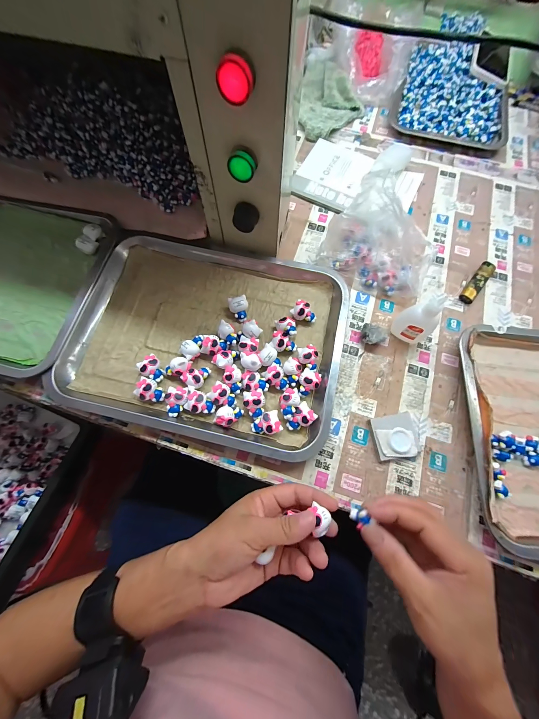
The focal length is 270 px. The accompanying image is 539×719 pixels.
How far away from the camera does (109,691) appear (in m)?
0.191

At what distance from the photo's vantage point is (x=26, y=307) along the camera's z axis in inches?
14.53

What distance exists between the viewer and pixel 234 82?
0.667 feet

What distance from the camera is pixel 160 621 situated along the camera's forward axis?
0.220 m

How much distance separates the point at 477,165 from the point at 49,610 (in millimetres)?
836

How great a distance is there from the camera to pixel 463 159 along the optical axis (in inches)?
18.69

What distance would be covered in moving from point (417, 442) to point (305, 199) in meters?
0.401

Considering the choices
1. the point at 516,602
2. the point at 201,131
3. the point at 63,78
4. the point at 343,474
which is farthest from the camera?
the point at 516,602

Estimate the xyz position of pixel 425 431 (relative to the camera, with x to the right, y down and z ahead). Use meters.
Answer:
(0.193, 0.090, 0.332)

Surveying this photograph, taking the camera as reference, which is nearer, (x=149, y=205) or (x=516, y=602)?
(x=149, y=205)

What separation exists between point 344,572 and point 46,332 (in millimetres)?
520

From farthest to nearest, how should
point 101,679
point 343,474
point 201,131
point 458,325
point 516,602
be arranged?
point 516,602 → point 458,325 → point 343,474 → point 201,131 → point 101,679

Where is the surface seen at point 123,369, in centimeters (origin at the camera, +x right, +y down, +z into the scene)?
(-18.9, 1.3, 34.4)

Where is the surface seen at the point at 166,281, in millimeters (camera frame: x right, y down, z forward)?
(-149, -113, 384)

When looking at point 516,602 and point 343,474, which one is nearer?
point 343,474

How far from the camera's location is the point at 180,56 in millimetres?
208

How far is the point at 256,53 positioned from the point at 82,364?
363 millimetres

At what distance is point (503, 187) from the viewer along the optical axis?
45.4 centimetres

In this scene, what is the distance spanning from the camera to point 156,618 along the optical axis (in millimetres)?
220

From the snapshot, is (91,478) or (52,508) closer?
(52,508)

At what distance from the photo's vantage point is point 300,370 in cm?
32.9

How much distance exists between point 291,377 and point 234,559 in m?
0.187

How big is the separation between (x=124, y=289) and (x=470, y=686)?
508 millimetres
